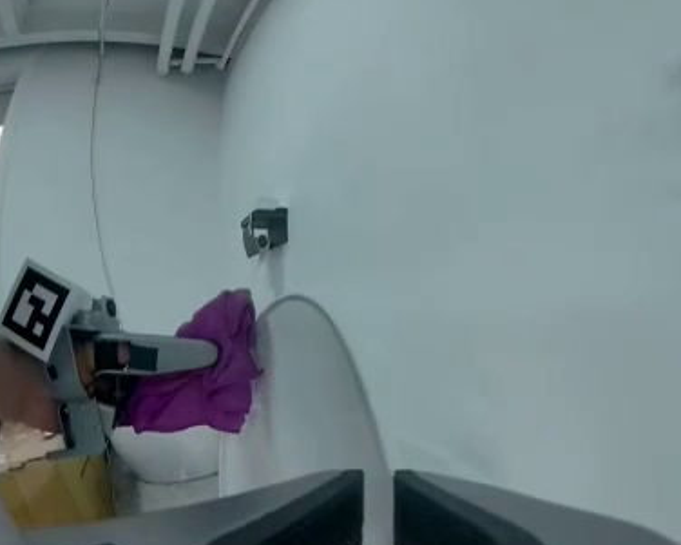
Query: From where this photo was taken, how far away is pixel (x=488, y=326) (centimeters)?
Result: about 34.8 centimeters
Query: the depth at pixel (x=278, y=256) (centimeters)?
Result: about 93.6 centimeters
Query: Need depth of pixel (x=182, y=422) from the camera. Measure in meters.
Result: about 0.221 meters
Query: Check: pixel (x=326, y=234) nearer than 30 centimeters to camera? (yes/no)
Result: no
